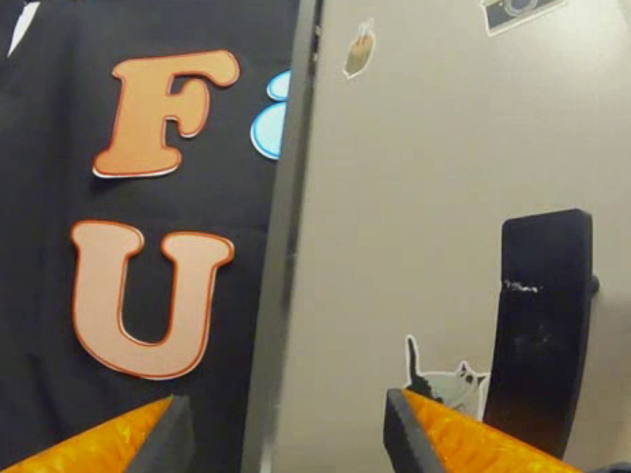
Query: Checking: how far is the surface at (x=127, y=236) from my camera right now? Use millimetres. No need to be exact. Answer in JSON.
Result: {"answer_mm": 748}
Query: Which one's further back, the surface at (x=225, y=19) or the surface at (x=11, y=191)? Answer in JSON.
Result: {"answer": "surface at (x=225, y=19)"}
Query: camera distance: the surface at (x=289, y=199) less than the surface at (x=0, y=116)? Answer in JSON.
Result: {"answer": true}
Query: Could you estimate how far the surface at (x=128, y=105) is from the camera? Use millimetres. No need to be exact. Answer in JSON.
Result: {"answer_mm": 804}
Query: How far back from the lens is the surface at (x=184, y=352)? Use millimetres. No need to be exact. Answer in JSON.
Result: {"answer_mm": 724}
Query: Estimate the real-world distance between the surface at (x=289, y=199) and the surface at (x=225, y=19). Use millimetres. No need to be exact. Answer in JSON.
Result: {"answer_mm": 770}
